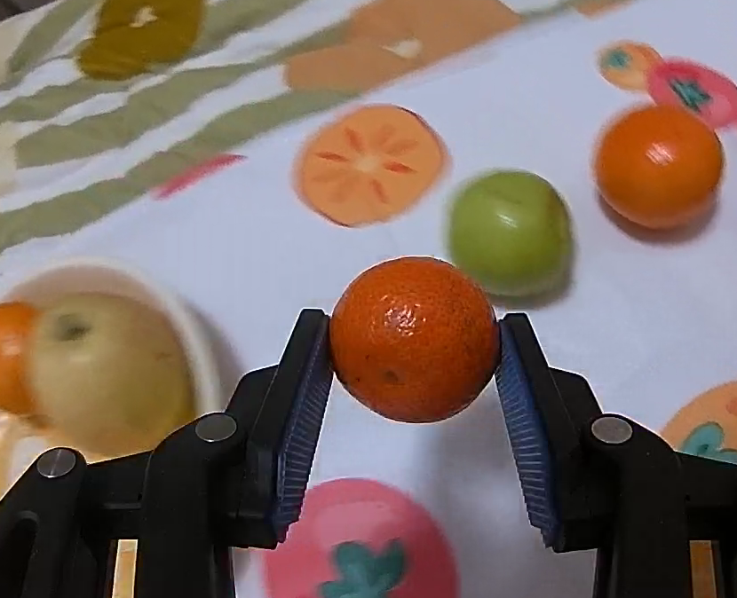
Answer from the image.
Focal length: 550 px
direct distance the small orange fruit at 1,368–the yellow apple at 110,373 ... 3 in.
the green apple at 507,232 depth (from camera) ... 8 in.
the striped blanket at 154,44 → pixel 575,57 length ... 26 in.
the small orange fruit at 1,368 depth ... 9 in.
